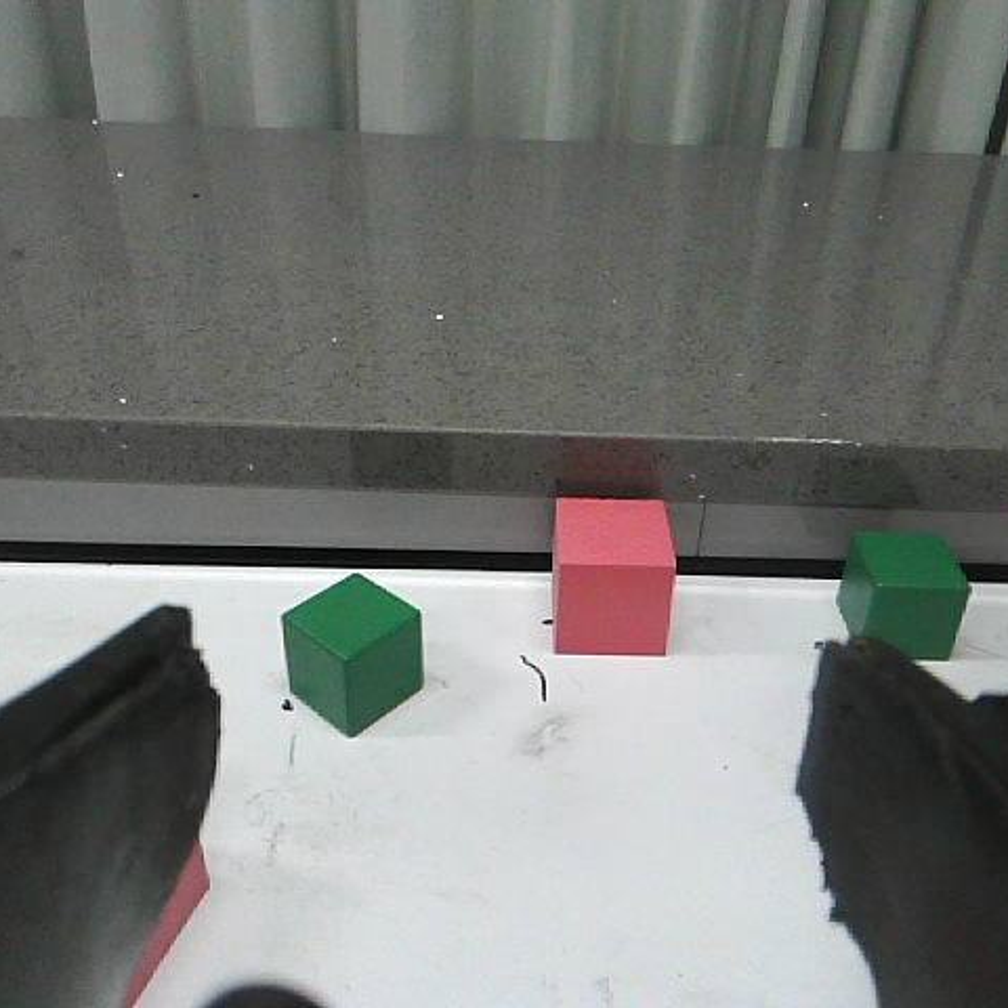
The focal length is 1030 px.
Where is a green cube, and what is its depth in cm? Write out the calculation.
Pixel: (353, 635)
Opposite edges: (293, 692), (417, 609)
Span in pixels = sqrt((417 - 293)**2 + (692 - 609)**2) = 149 px
True span ~ 7.4 cm
Depth = focal length * true span / span in pixels = 1030 * 7.4 / 149 = 51.2 cm
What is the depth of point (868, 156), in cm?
106.5
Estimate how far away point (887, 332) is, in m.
0.678
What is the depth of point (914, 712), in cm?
9.1
